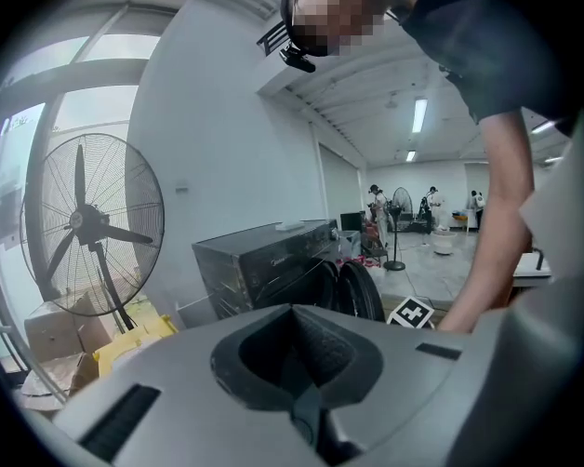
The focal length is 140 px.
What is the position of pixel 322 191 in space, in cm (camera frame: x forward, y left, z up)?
(234.1, -52.3, 73.2)

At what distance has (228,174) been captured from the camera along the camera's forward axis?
3.597ft

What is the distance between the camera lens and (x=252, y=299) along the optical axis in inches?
13.01

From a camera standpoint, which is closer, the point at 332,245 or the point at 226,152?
the point at 332,245

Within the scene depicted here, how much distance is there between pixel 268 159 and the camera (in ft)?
4.734

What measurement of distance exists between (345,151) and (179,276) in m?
4.499

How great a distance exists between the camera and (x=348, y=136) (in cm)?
310.5

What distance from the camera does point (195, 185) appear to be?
2.926 ft

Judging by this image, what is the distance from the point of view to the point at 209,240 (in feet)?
2.121

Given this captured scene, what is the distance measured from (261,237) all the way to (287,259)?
154mm

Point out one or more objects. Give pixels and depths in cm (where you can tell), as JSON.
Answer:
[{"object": "machine", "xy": [263, 265], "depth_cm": 36.2}, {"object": "big floor fan", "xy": [86, 223]}, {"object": "door", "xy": [360, 286]}]

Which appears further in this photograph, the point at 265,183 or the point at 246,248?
the point at 265,183

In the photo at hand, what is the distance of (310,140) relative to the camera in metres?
2.158

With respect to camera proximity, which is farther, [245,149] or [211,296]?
[245,149]

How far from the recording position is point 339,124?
2.542m

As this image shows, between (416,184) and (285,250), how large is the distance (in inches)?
247.84

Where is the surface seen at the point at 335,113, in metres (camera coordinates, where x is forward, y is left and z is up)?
(2.138, -0.834, 2.303)

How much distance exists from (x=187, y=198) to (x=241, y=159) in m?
0.623
